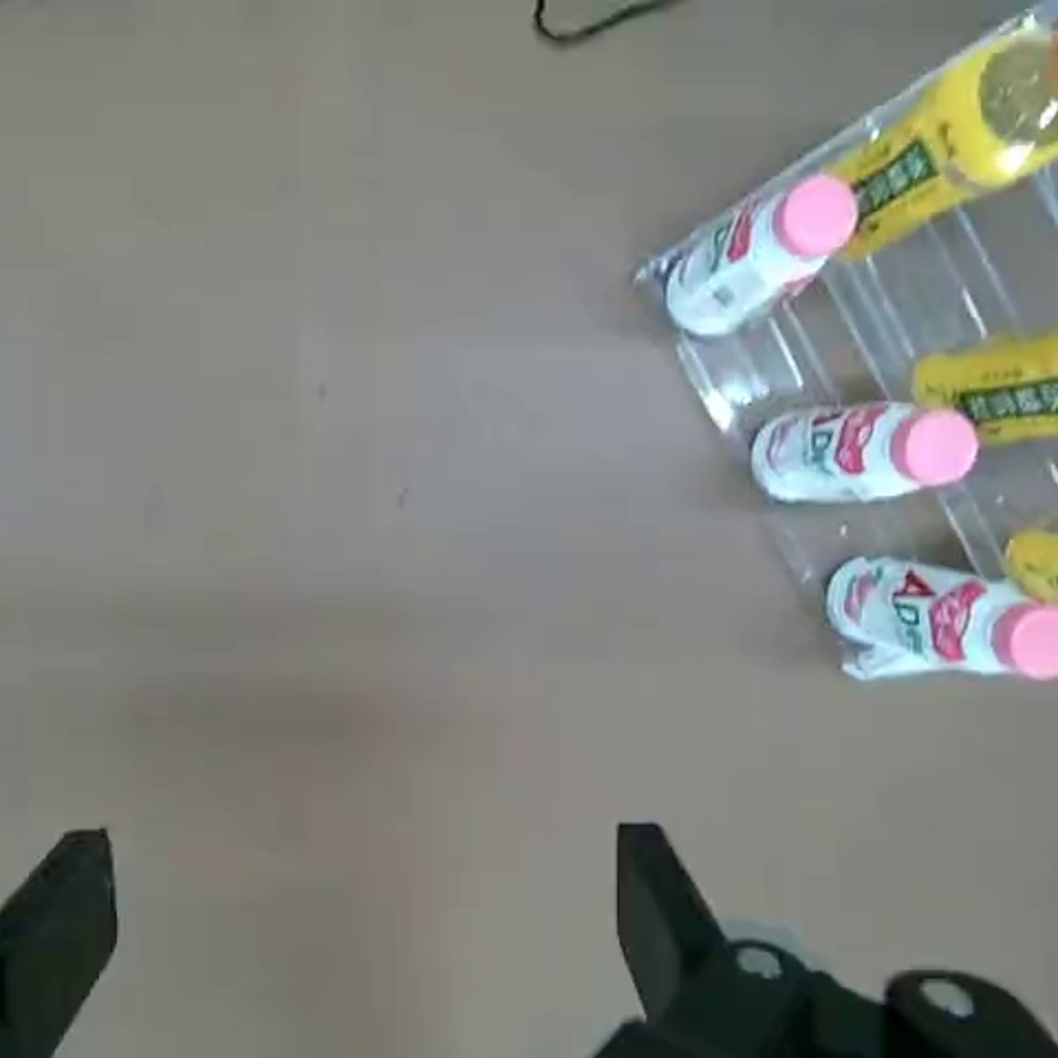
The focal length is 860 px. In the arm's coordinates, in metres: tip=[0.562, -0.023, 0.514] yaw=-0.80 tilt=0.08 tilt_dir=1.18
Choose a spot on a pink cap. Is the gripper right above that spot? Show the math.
Pink cap: pixel (816, 221)
Spot straight below the gripper: (432, 575)
Offset right in the image ≈ 0.208 m
Offset up in the image ≈ 0.205 m
Image right, in the arm's axes = (cos(yaw), sin(yaw)) = (cos(-0.80), sin(-0.80)) = (0.697, -0.717)
Image up, in the arm's axes = (-sin(yaw), cos(yaw)) = (0.717, 0.697)
Move = offset right × image right + offset up × image up = 0.208 × (0.697, -0.717) + 0.205 × (0.717, 0.697) = (0.292, -0.006) m
Target = tip + move = (0.562, -0.023) + (0.292, -0.006) = (0.854, -0.029) m
Distance to move = √(0.292² + (-0.006)²) = 0.292 m
Lined up (within 0.02 m)? 0.292 ≥ 0.02, so no
